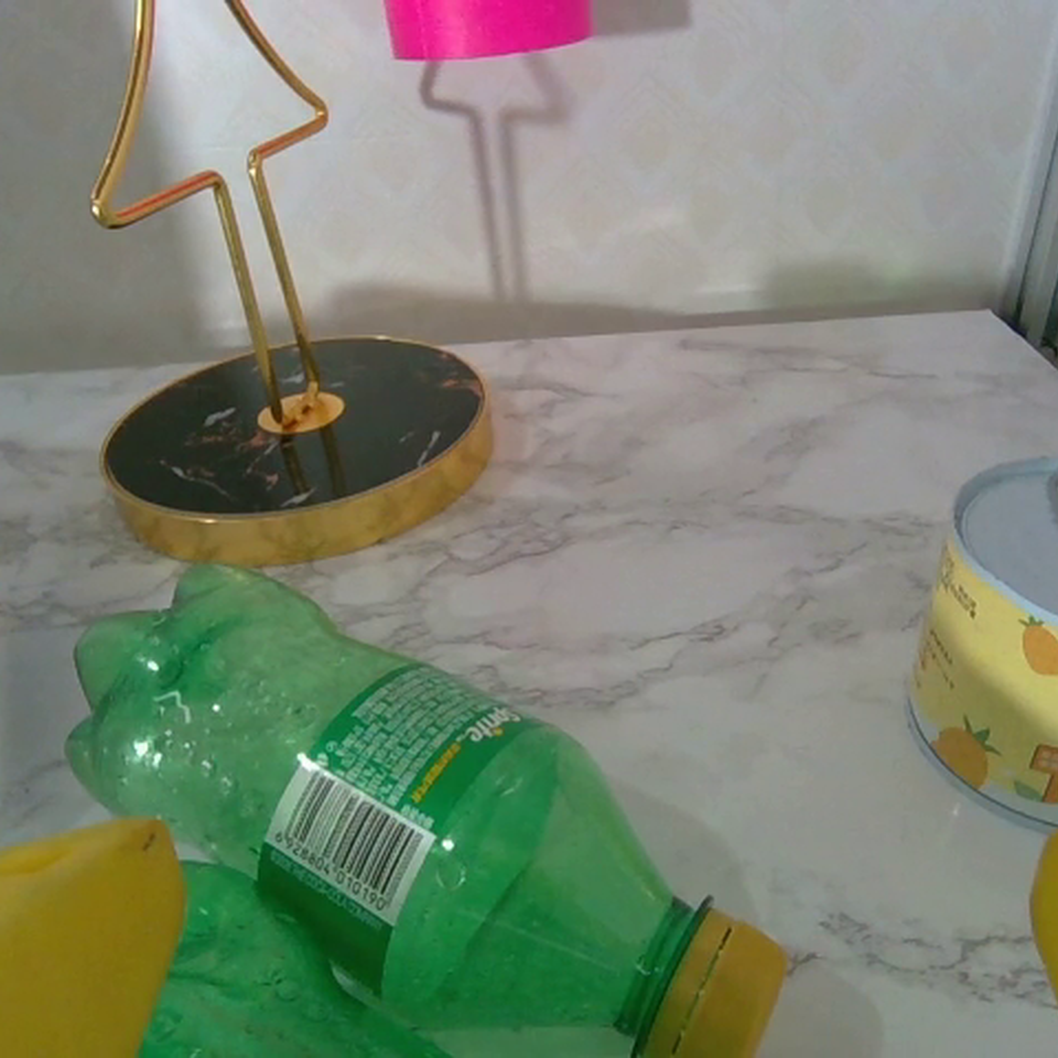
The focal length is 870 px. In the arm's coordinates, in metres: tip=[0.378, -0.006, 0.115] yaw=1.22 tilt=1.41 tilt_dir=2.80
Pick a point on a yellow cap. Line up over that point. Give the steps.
Yellow cap: pixel (717, 990)
Going straight down, the gripper lands: below the image
Offset right in the image ≈ 0.016 m
Offset up in the image ≈ 0.024 m
Image right, in the arm's axes = (cos(yaw), sin(yaw)) = (cos(1.22), sin(1.22)) = (0.344, 0.939)
Image up, in the arm's axes = (-sin(yaw), cos(yaw)) = (-0.939, 0.344)
Move = offset right * image right + offset up * image up = 0.016 * (0.344, 0.939) + 0.024 * (-0.939, 0.344) = (-0.017, 0.023) m
New position = tip + move = (0.378, -0.006) + (-0.017, 0.023) = (0.361, 0.017) m
Length of the move = sqrt((-0.017)^2 + 0.023^2) = 0.029 m
Lined up before moving (within 0.02 m)? 0.029 >= 0.02, so no
